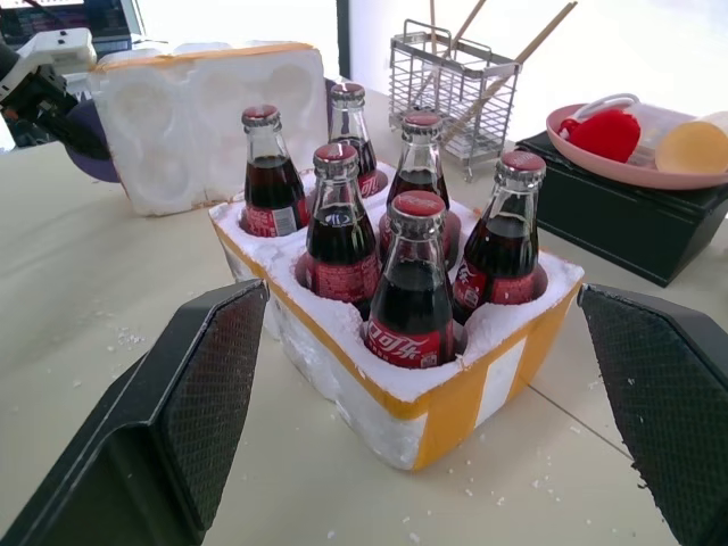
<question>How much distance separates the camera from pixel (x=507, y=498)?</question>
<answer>278 mm</answer>
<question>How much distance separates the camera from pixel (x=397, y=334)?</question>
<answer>249 mm</answer>
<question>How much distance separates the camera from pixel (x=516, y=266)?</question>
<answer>284 mm</answer>
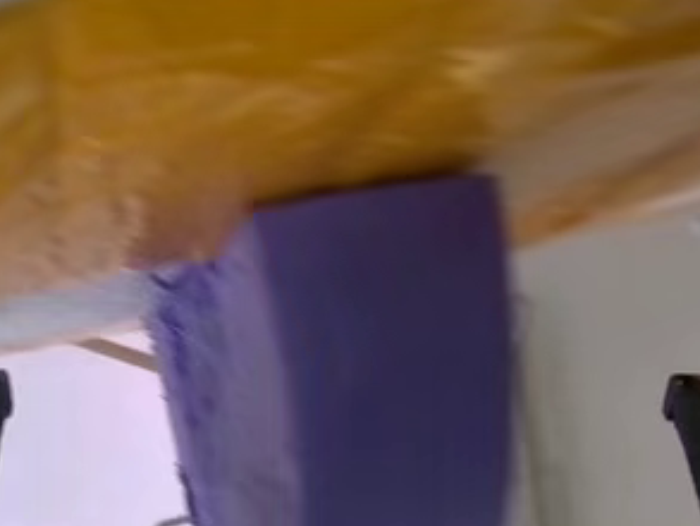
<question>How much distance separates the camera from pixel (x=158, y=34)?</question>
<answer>69 mm</answer>
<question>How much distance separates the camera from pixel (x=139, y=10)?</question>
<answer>67 mm</answer>
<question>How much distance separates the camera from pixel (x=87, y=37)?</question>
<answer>69 mm</answer>
